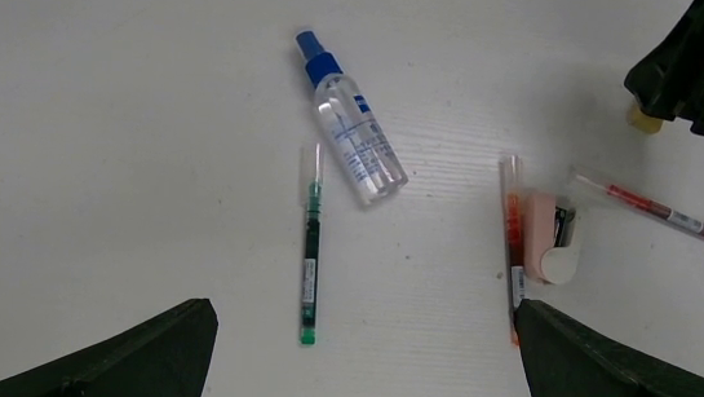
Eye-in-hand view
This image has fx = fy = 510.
Guess the length of the bottle at [362, 149]. Measure in centimeters. 12.8cm
Can you estimate how wide the bottle at [362, 149] actually is (centimeters)? 3.5cm
What distance is there between the green pen at [313, 155] and the bottle at [362, 149] (centimeters)? 4.0cm
Let me know the depth of the green pen at [313, 155]. Measure in centimeters. 36.0cm
